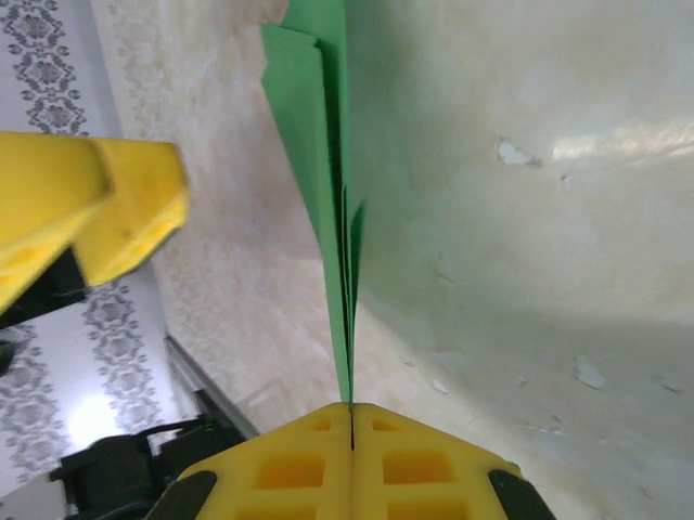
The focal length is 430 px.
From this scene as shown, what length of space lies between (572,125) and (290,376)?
0.711 feet

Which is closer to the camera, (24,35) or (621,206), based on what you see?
(621,206)

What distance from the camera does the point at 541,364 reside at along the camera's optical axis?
4.31 inches

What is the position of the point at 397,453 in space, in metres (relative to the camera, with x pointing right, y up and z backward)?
(0.008, -0.031, -0.071)

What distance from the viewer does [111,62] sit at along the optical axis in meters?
0.528

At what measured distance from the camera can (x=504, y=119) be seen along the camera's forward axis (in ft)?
0.334

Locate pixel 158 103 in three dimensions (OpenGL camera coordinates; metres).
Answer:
(-0.168, 0.144, -0.379)

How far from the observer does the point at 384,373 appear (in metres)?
0.173

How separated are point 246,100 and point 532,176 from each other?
16.8 cm

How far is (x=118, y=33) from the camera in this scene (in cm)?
45.0

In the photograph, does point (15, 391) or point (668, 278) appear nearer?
point (668, 278)

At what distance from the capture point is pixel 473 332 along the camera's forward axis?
127 mm

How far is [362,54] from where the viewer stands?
138mm

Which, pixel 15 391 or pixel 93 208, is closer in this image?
pixel 93 208

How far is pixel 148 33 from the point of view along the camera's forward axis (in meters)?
0.352

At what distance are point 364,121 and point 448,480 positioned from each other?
0.378 ft

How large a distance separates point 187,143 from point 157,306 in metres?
0.440

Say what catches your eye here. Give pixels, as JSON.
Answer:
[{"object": "thin green blade", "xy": [320, 140]}]
